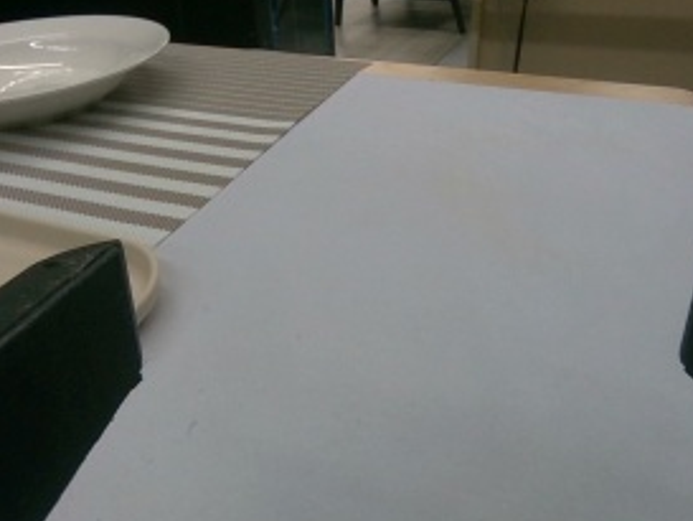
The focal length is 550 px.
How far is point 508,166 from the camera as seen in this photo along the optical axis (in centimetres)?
30.4

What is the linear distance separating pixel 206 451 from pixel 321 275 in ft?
0.293

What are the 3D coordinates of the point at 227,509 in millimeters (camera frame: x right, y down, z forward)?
(-32, 67, 149)

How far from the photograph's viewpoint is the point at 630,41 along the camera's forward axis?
1.329 meters

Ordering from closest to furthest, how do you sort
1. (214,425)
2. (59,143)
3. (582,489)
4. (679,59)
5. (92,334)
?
(92,334), (582,489), (214,425), (59,143), (679,59)

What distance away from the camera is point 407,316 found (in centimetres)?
20.8

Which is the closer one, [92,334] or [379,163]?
[92,334]

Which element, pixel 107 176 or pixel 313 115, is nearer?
pixel 107 176

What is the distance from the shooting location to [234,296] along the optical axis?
22.4 centimetres

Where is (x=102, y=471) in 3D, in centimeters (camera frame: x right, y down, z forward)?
(-7.0, 6.1, 16.1)

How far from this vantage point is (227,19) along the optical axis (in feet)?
4.970

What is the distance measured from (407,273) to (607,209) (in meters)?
0.110

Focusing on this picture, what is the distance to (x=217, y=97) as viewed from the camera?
0.414 metres

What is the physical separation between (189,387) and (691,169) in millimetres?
276

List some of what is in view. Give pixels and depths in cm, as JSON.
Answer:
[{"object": "striped placemat", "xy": [163, 128], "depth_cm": 37.0}]

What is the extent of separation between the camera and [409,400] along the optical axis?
17.5 cm

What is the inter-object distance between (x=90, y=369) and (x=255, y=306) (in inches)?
5.61

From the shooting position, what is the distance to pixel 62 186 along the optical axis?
12.18 inches
